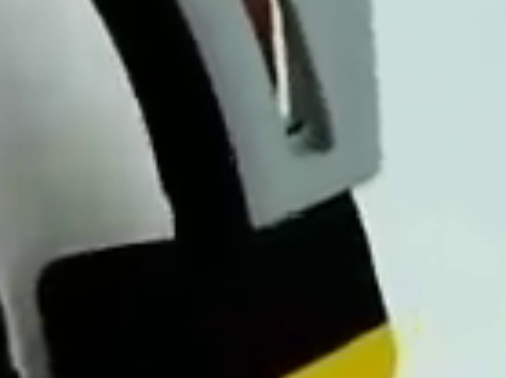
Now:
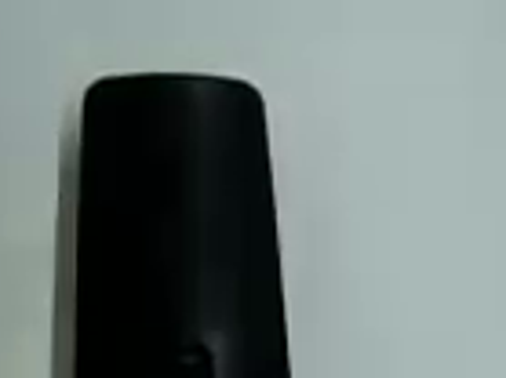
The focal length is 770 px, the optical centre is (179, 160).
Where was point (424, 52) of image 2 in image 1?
out of view
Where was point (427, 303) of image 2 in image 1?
out of view
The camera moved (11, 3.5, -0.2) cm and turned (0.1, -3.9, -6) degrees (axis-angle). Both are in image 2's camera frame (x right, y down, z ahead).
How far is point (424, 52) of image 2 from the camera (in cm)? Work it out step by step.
In image 1: out of view, so can't triangulate
Depth by eye ~ 18.1 cm
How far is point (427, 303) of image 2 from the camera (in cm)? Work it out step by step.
In image 1: out of view, so can't triangulate
Depth by eye ~ 15.0 cm
